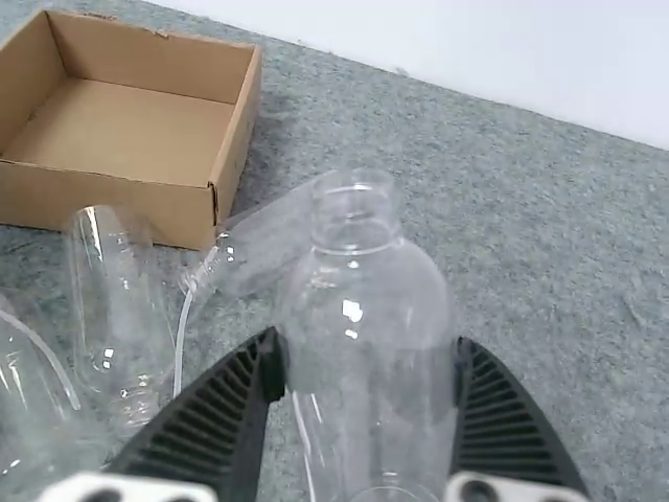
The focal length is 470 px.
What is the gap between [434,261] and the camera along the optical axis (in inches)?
11.82

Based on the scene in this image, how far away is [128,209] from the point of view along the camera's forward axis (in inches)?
9.75

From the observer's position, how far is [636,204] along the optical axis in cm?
37.9

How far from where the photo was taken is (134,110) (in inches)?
13.58

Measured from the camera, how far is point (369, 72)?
1.423 ft

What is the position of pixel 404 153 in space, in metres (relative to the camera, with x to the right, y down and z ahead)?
(0.046, -0.077, 0.366)

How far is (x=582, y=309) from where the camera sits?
0.298 m

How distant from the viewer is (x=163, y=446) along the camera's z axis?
84 millimetres

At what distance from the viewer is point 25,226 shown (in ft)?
0.863

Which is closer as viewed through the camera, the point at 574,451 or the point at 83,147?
the point at 574,451

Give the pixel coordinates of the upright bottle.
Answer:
[367,281]

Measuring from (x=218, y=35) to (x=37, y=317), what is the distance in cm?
30.7

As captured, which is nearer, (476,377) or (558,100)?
(476,377)

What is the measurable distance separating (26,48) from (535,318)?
1.199 ft

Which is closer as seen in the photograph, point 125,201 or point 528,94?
point 125,201

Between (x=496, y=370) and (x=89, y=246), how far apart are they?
0.711ft

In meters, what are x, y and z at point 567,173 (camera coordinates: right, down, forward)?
(0.182, -0.065, 0.389)

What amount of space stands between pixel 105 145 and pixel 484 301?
0.267 meters
